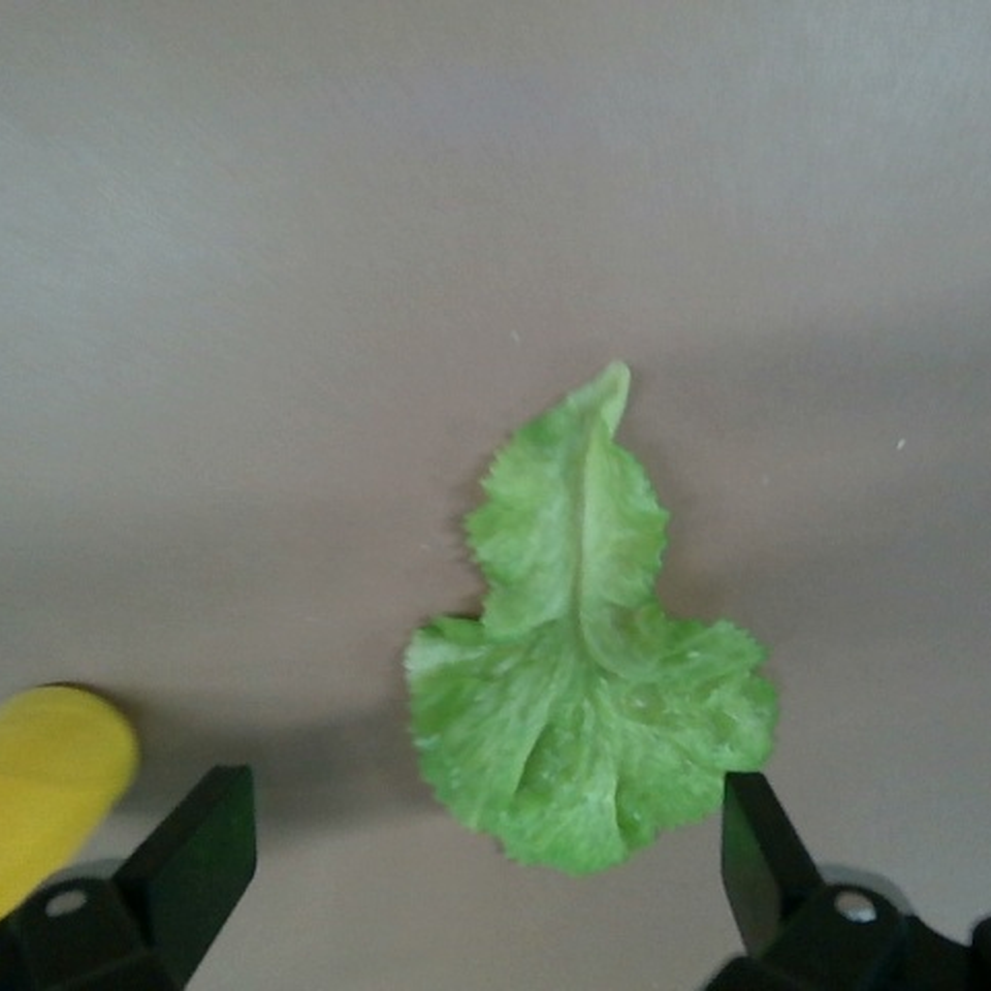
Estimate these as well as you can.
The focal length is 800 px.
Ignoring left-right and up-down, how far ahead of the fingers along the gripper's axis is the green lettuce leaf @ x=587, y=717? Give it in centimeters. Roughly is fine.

10 cm

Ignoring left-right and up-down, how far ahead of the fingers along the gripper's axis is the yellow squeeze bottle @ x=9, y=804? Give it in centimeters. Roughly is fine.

4 cm

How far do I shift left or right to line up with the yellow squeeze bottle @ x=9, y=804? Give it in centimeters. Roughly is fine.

left by 13 cm

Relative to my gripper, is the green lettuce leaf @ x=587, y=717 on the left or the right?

right

